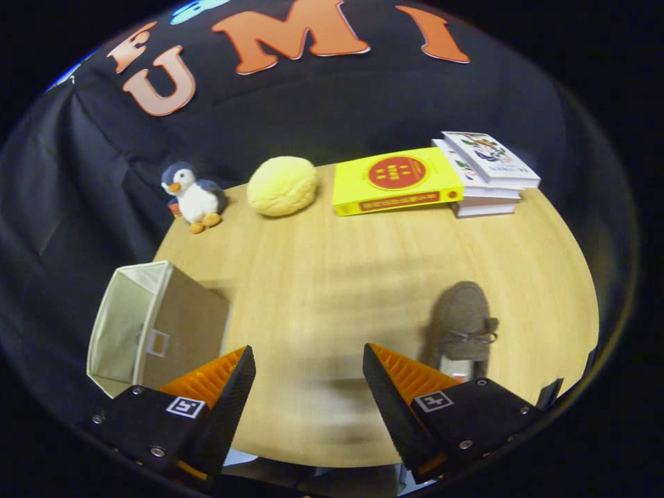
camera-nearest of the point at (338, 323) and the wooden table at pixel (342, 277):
The point at (338, 323)
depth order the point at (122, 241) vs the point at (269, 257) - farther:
The point at (122, 241)
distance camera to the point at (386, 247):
410 millimetres
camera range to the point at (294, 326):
347 millimetres
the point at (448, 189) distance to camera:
385 millimetres
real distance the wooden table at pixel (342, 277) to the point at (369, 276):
48 millimetres
